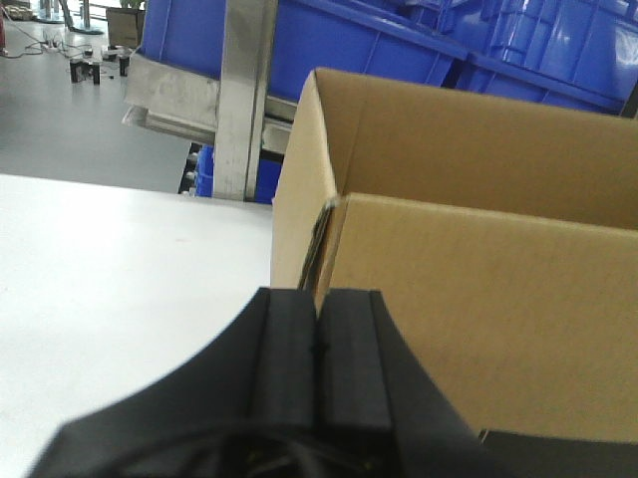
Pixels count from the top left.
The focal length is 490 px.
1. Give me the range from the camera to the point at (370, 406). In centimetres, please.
7.5 centimetres
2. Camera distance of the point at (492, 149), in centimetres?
50.6 centimetres
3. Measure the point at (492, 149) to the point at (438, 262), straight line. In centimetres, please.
31.6 centimetres
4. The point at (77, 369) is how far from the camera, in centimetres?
43.8 centimetres
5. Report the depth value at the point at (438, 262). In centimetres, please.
23.2 centimetres
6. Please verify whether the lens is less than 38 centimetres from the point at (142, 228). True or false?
false
